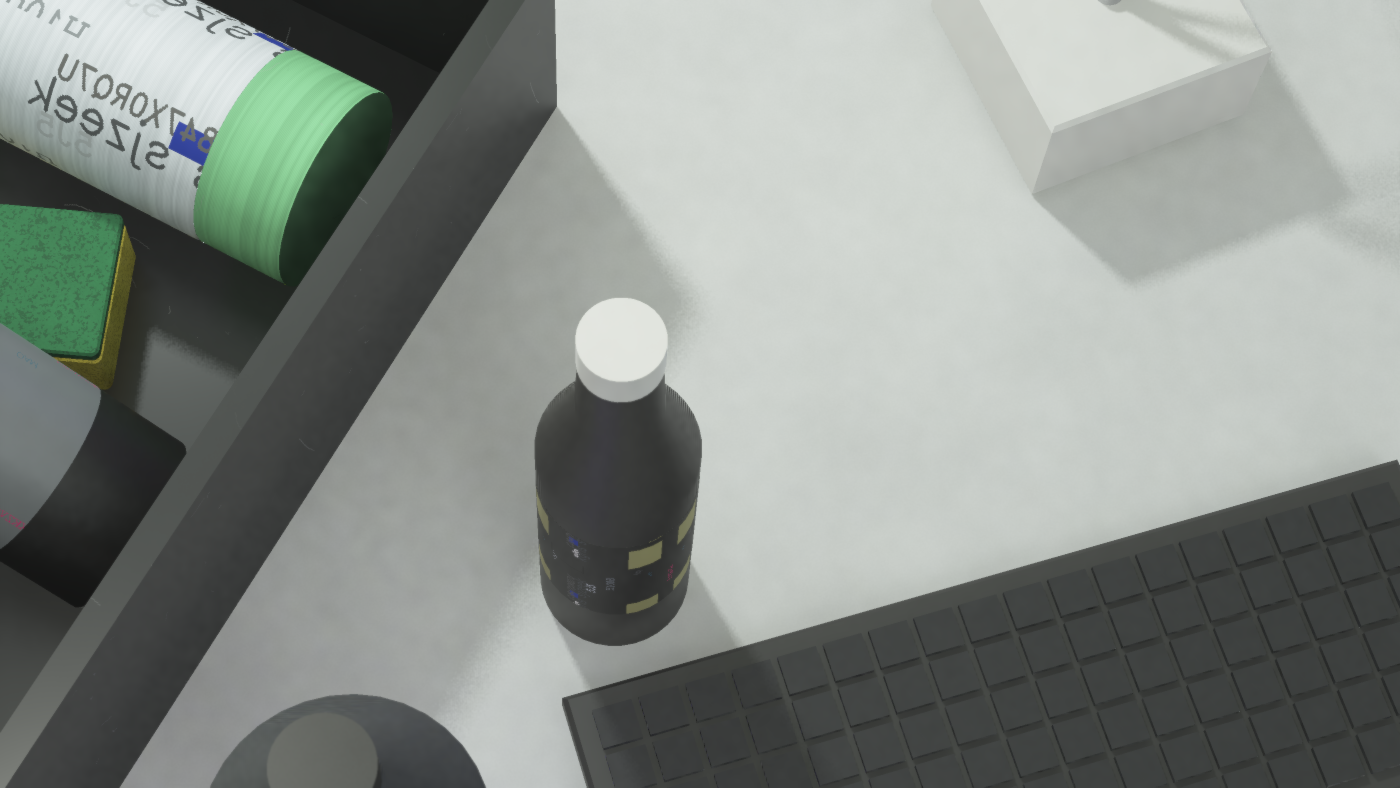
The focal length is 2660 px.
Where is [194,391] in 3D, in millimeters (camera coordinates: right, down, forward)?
(-208, -1, 1097)

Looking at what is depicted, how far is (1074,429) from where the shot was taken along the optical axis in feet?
3.638

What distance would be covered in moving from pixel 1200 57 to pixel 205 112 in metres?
0.411

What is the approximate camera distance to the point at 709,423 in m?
1.104

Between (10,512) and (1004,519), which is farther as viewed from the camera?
(1004,519)

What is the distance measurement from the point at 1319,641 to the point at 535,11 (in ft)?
1.317

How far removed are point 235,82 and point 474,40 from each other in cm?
10.0

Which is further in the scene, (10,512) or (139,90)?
(139,90)

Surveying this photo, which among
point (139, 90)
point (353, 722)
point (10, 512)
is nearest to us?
point (353, 722)

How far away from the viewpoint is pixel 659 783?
1028mm

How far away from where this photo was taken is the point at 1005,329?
1126 mm

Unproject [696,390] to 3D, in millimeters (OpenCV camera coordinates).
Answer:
(-1, -1, 1109)

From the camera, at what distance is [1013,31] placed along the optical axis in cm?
111.6

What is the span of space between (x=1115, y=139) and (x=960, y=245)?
0.261 ft

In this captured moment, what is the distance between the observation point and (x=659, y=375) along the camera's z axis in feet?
2.855

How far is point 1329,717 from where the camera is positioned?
3.432 feet

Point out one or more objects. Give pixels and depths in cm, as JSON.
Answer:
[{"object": "bottle", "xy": [617, 482], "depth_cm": 92.0}]

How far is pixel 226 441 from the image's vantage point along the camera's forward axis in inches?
37.91
